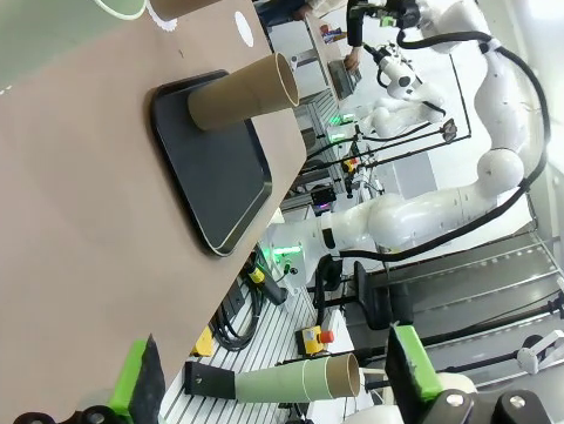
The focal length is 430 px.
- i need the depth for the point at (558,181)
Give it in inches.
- Somewhere near 127.4 in.
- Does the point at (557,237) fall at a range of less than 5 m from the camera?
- Yes
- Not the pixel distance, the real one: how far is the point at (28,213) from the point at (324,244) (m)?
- roughly 0.862 m
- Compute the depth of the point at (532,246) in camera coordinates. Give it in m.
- That's 3.744 m.
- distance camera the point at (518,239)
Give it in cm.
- It's about 389.6 cm away.
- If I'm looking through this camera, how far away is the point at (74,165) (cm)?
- Maybe 38.8 cm.
